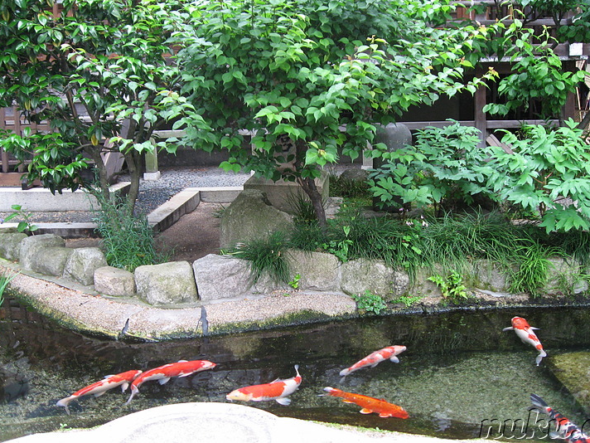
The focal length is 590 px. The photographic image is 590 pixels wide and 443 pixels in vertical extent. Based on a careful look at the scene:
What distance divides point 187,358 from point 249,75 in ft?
8.02

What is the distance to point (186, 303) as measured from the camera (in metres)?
5.42

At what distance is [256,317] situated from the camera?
5.13 meters

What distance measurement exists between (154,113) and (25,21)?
1.46 m

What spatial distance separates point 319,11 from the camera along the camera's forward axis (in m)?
4.91

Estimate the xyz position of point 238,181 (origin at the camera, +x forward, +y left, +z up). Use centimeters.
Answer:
(1032, 99, 70)

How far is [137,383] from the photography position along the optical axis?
13.4 feet

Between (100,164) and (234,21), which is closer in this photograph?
(234,21)

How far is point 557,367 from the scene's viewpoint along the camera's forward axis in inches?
169

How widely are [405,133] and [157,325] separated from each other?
12.3ft

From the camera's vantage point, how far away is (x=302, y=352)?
4.71m

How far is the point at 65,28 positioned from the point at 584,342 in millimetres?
5326

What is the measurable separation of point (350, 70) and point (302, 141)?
1.26 meters

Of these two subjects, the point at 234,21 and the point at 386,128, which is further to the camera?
the point at 386,128

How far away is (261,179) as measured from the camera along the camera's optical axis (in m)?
6.90

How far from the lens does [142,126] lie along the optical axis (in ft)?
19.8

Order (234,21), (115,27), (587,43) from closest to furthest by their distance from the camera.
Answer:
1. (234,21)
2. (115,27)
3. (587,43)

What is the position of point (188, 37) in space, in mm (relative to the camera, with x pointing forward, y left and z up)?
(4902, 886, 1527)

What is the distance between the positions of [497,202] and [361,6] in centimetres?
281

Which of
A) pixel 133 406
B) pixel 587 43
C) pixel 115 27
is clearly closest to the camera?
pixel 133 406

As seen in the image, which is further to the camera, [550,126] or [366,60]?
[550,126]

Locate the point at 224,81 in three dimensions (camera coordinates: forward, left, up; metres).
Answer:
(4.74, 0.56, 1.12)

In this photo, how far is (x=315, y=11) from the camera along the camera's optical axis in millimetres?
4835
